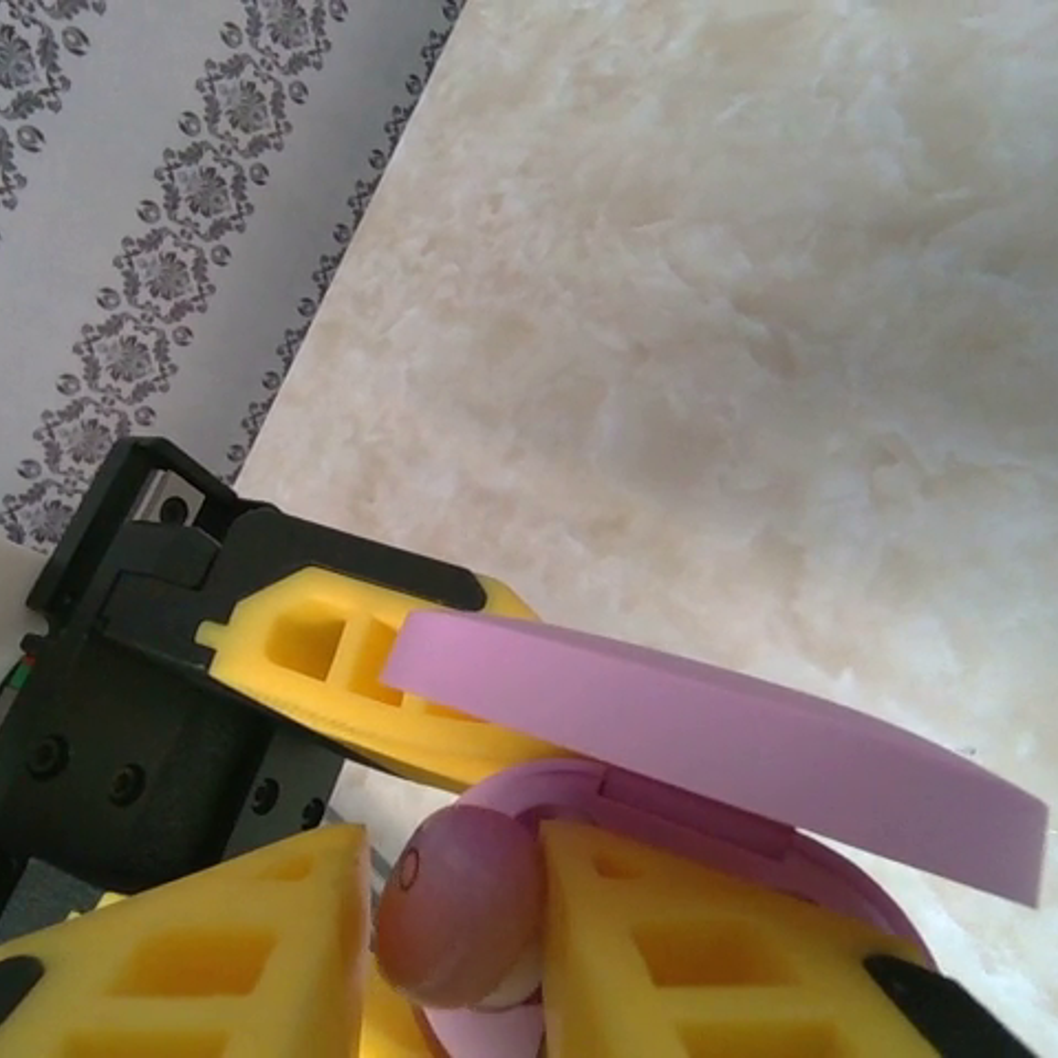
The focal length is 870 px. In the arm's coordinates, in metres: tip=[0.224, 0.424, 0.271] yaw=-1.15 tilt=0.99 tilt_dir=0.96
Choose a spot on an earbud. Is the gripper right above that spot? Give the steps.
Earbud: at (463, 909)
Where the gripper would land: (456, 865)
Error right in the picture ~ 0.008 m
Error up in the picture ~ -0.004 m
Picture right, in the arm's axes = (cos(yaw), sin(yaw)) = (cos(-1.15), sin(-1.15)) = (0.408, -0.913)
Picture up, in the arm's axes = (-sin(yaw), cos(yaw)) = (0.913, 0.408)
Move = error right * picture right + error up * picture up = 0.008 * (0.408, -0.913) + (-0.004) * (0.913, 0.408) = (0.000, -0.009) m
New position = tip + move = (0.224, 0.424) + (0.000, -0.009) = (0.224, 0.415) m
Length of the move = sqrt(0.000**2 + (-0.009)**2) = 0.009 m
Lined up (within 0.02 m)? 0.009 < 0.02, so yes
